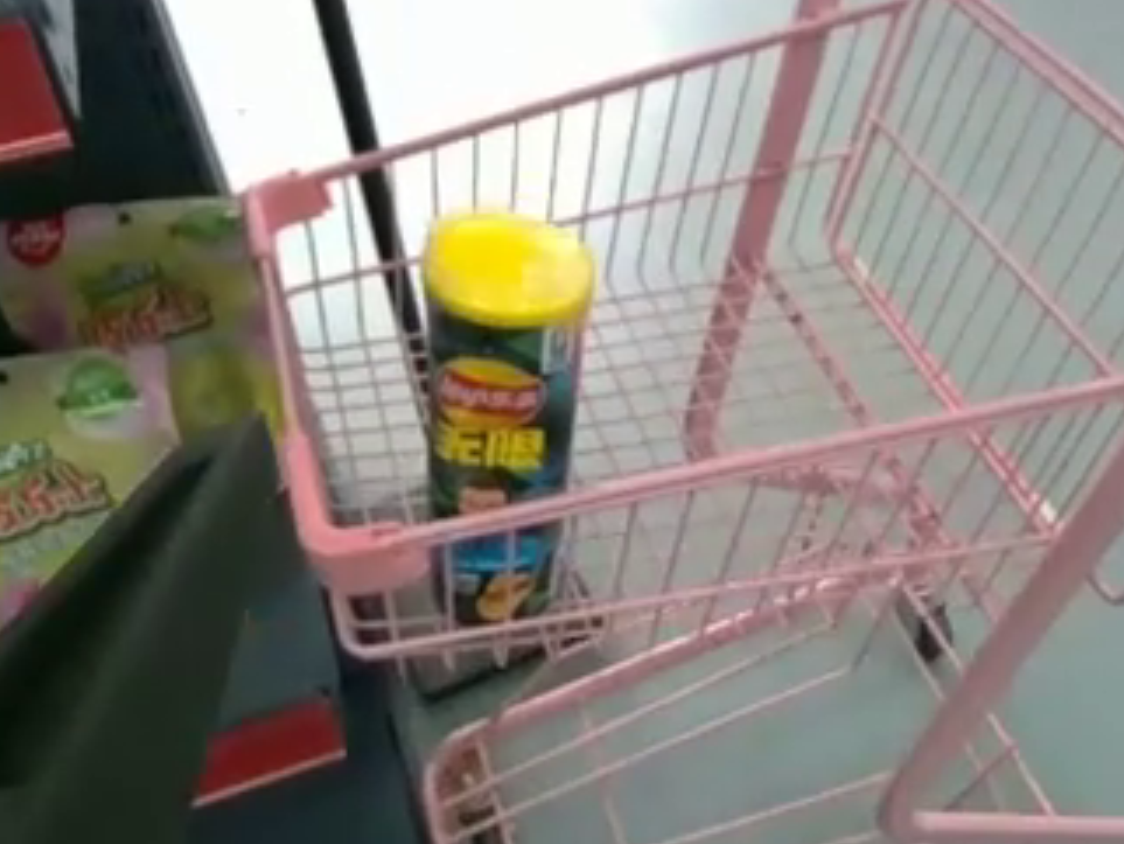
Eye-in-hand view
[INFO] the yellow lid width estimate: 67 millimeters
[INFO] the yellow lid observed depth: 450 millimeters
